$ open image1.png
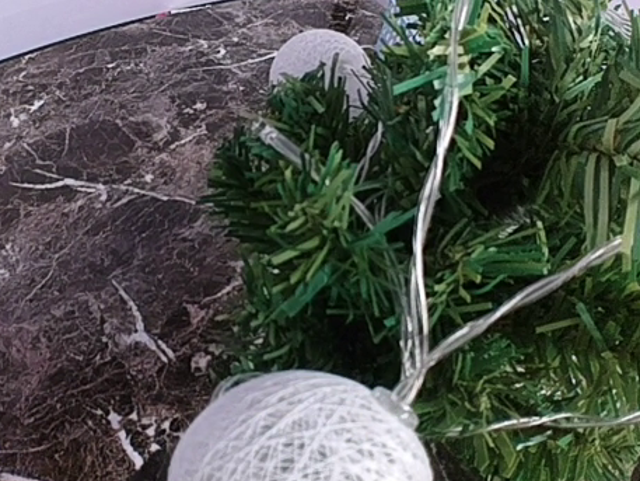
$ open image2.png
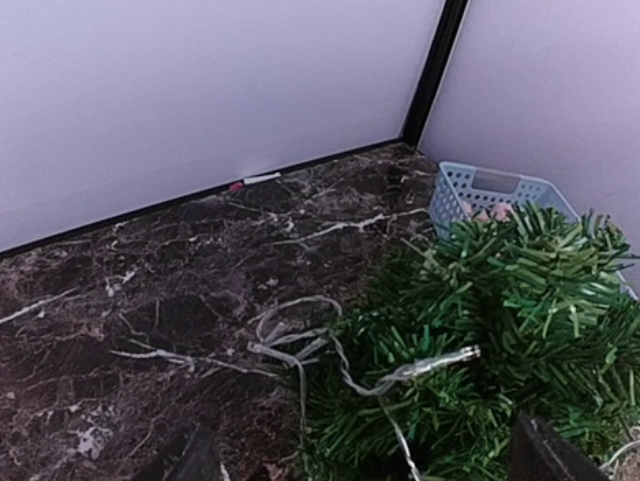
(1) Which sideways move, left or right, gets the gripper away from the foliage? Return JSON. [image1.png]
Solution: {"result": "left"}
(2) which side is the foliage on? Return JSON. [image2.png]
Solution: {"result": "right"}
